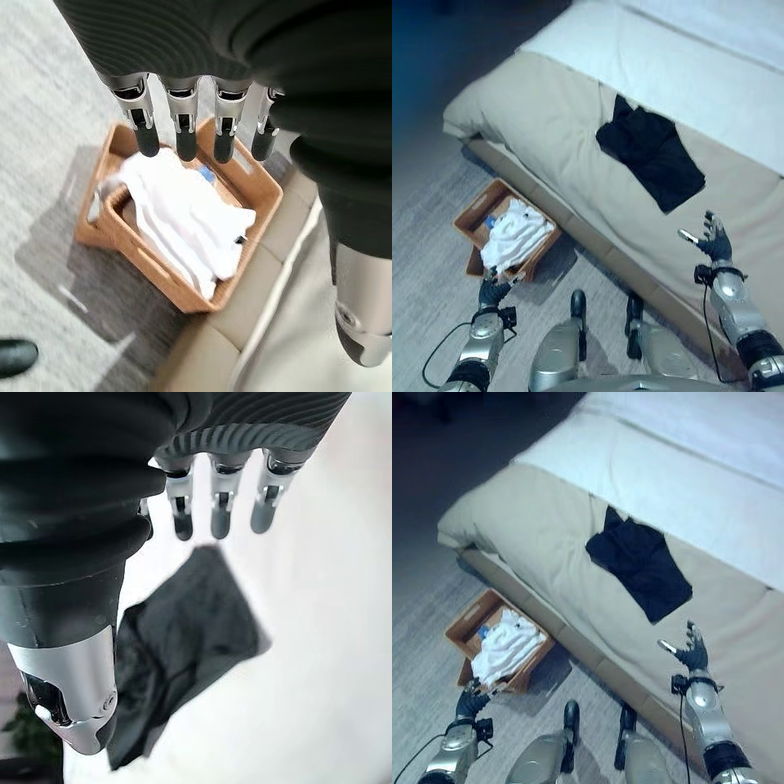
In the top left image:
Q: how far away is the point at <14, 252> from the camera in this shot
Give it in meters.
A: 0.493 m
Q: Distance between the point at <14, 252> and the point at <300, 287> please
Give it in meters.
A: 0.560 m
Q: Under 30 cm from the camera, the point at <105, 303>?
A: nope
